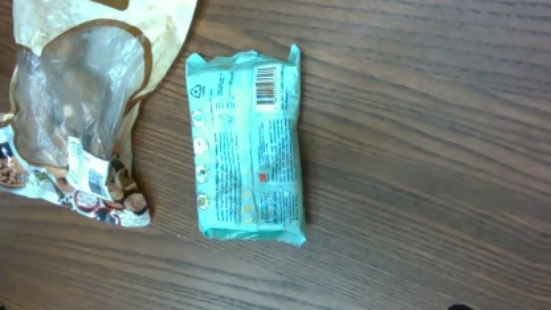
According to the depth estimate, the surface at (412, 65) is 273 millimeters from the camera.
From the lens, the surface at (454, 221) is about 282 millimeters away.
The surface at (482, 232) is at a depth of 279 millimeters.
